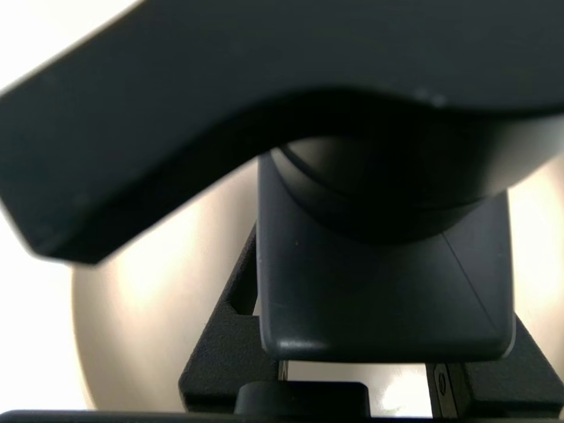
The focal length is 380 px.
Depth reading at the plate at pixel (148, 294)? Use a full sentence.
Along the camera's viewing axis, the plate at pixel (148, 294) is 18.2 cm out.

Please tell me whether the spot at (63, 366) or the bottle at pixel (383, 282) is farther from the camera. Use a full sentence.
In terms of distance to the camera, between the spot at (63, 366) and the bottle at pixel (383, 282) the larger belongs to the spot at (63, 366).

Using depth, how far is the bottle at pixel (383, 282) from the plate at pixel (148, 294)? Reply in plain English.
Straight-line distance, the bottle at pixel (383, 282) to the plate at pixel (148, 294): 14.0 cm.

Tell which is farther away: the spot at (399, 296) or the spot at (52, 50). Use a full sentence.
Of the pair the spot at (399, 296) and the spot at (52, 50), the one farther out is the spot at (52, 50).

